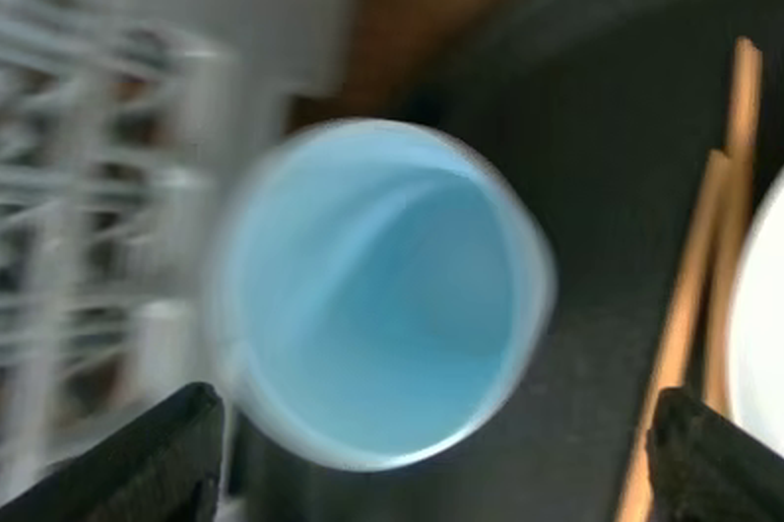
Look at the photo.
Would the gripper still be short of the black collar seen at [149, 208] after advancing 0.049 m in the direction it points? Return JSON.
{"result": null}
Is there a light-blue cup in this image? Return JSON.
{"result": true}
